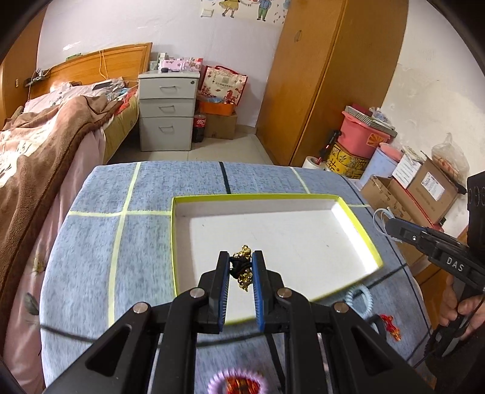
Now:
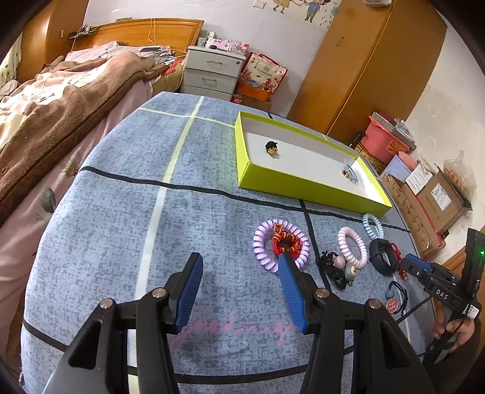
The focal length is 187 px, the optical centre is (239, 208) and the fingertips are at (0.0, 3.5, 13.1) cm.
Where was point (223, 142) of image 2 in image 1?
[161, 254]
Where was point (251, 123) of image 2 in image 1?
[193, 206]
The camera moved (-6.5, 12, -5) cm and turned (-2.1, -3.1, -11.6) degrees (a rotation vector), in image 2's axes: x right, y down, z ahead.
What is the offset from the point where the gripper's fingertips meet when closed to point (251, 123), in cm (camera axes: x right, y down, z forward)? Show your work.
Same point in image 1: (193, 206)
Lens distortion: too large to triangulate
Depth ~ 28.6 cm
Right of the camera ~ 2.0 cm
Down from the camera ~ -14.0 cm
From the fingertips = (right, down, depth) - fingertips = (2.0, -14.0, 28.6) - (0.0, 3.5, 13.1) = (2.0, -17.5, 15.5) cm
Between the fingers? no
